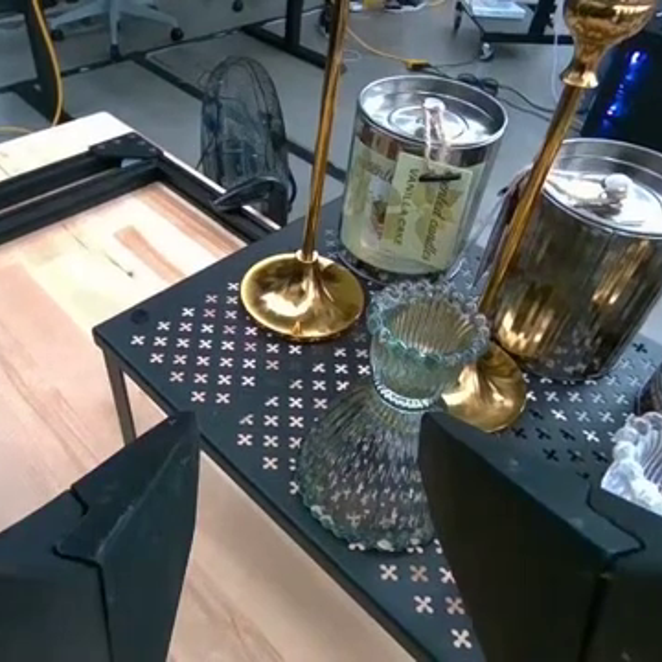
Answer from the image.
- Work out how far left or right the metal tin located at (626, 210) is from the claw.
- Right: 14.4 centimeters.
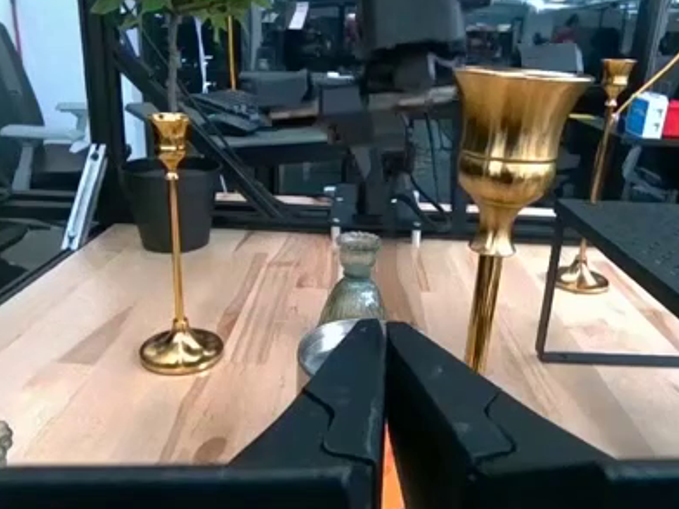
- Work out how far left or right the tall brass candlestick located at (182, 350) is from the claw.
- Left: 13.8 centimeters.
